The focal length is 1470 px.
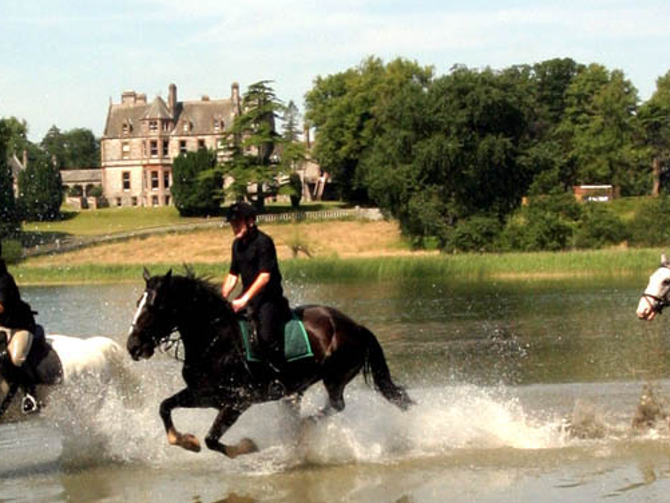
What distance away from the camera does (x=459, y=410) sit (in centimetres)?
1530

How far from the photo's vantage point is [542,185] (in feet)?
263

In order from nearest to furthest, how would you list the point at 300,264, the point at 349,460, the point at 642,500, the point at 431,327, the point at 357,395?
the point at 642,500, the point at 349,460, the point at 357,395, the point at 431,327, the point at 300,264

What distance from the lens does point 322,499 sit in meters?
12.3

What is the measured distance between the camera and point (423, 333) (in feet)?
103

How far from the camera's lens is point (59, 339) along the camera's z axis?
14.5 metres

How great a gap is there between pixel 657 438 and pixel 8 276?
21.6 ft

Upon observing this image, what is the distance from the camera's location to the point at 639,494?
39.8 feet

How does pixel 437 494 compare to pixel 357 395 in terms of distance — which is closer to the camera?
pixel 437 494

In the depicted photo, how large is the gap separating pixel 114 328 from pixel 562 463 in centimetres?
2161

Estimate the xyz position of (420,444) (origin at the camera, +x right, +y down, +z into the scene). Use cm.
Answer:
(85, 193, 1473)

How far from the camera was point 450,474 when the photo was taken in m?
13.3

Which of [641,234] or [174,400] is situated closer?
[174,400]

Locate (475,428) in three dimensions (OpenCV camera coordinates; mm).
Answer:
(1416, 1792, 14982)

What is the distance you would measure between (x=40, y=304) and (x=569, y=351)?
25.2 meters

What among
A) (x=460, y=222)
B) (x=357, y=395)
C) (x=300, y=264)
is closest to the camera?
(x=357, y=395)

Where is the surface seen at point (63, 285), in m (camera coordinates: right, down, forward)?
(-11.70, 1.47, 63.02)

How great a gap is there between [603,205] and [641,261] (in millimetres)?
24469

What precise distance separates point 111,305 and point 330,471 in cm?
3181

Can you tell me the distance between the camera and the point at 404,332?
3187cm

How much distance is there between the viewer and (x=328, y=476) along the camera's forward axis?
13.3 m

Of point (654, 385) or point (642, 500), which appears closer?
point (642, 500)

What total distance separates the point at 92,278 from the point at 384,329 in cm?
3435
